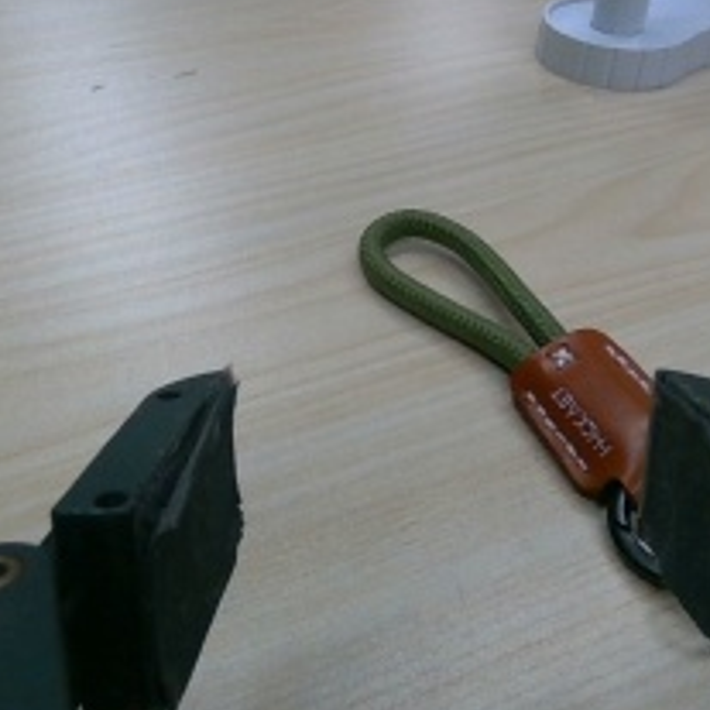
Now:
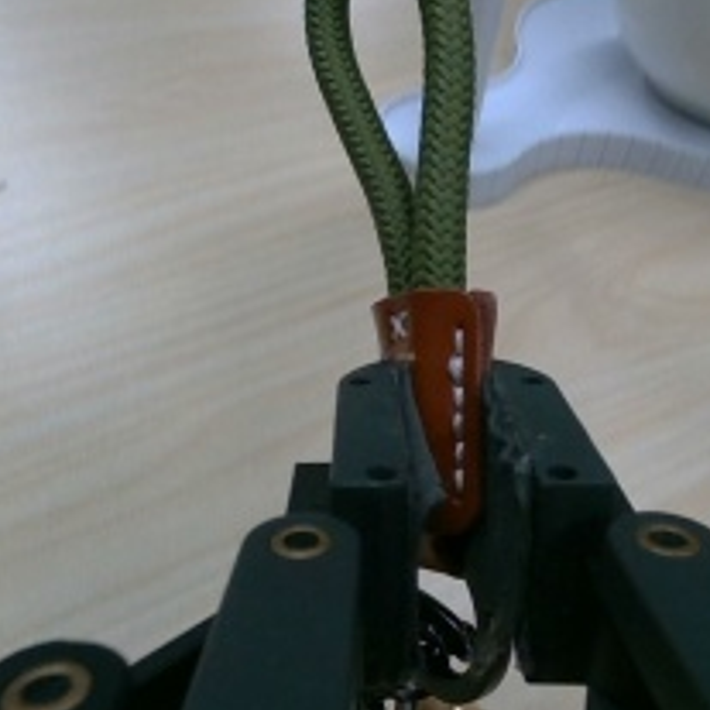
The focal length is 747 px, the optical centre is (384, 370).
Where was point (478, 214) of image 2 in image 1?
[646, 96]
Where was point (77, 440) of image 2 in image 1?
[267, 247]
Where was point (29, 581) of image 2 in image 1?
[226, 346]
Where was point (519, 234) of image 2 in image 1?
[692, 110]
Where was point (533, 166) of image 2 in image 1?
[703, 55]
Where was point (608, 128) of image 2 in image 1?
out of view
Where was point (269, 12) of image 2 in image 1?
out of view
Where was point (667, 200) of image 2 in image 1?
out of view
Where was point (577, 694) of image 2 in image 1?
out of view
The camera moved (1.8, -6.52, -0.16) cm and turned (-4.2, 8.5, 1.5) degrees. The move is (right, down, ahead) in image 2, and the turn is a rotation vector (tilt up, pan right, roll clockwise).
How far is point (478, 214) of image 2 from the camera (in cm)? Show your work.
In image 1: (646, 96)
Lens distortion: small
Without the rotation = (646, 96) rotated by (4.2, -8.5, -1.5) degrees = (525, 39)
Disparity in y = 39 - 214 = -175 px
Pixels from centre = 39 - 370 = -331 px
Depth = (focal length × move down - pixels from centre × move ahead) / disparity = (747 × (-6.52) - (-331) × (-0.16)) / (-175) = (-4870.44 - 52.96) / (-175) = -4923.4 / (-175) = 28.1 cm
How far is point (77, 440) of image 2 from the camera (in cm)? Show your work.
In image 1: (267, 247)
Lens distortion: small
Without the rotation = (267, 247) rotated by (4.2, -8.5, -1.5) degrees = (143, 189)
Disparity in y = 189 - 440 = -251 px
Pixels from centre = 189 - 370 = -181 px
Depth = (focal length × move down - pixels from centre × move ahead) / disparity = (747 × (-6.52) - (-181) × (-0.16)) / (-251) = (-4870.44 - 28.96) / (-251) = -4899.4 / (-251) = 19.5 cm
